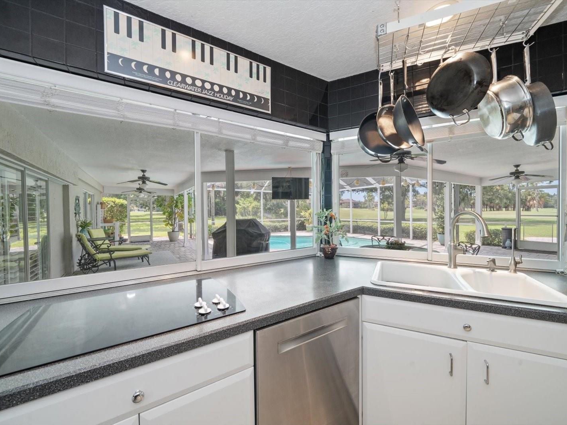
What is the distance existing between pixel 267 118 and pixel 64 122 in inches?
49.6

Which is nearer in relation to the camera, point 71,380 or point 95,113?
point 71,380

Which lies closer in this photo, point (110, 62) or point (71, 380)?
point (71, 380)

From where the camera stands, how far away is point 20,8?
1.33m

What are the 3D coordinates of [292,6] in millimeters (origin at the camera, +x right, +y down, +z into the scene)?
(50, -1121, 1646)

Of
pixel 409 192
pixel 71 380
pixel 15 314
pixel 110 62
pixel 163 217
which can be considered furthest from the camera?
pixel 409 192

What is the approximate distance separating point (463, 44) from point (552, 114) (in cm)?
62

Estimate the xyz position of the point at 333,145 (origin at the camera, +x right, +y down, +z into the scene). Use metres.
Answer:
(0.44, -0.59, 2.71)

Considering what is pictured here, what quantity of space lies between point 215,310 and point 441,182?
1.88 m

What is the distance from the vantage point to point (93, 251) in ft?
5.42

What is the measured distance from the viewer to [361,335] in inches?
66.7

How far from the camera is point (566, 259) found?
1.86 metres

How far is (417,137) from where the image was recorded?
1.66 m

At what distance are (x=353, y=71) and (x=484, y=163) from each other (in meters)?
1.21

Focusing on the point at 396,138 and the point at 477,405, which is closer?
the point at 477,405

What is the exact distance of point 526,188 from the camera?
198 centimetres

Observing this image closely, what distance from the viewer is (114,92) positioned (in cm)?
162

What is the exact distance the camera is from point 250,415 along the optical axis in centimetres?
123

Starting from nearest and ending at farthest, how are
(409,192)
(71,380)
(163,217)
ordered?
1. (71,380)
2. (163,217)
3. (409,192)

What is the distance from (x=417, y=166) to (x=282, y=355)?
69.1 inches

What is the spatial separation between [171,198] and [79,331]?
985 mm

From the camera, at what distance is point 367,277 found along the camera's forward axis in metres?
1.90

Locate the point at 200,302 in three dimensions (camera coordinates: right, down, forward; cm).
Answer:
(-35, 38, 129)
